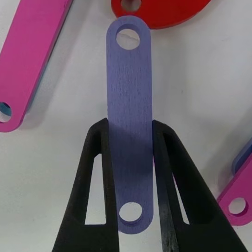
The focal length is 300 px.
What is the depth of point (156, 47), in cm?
14.6
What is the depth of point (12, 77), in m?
0.14
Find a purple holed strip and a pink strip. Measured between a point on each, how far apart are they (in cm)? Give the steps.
Purple holed strip: pixel (130, 92), depth ≈ 11.8 cm
Pink strip: pixel (27, 54), depth ≈ 13.6 cm
Offset across the image ≈ 5.0 cm
Depth offset = 13.6 − 11.8 = 1.8 cm
Total distance = √(offset across the image² + depth offset²) = √(5.0² + 1.8²) = 5.3 cm
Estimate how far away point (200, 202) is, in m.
0.09
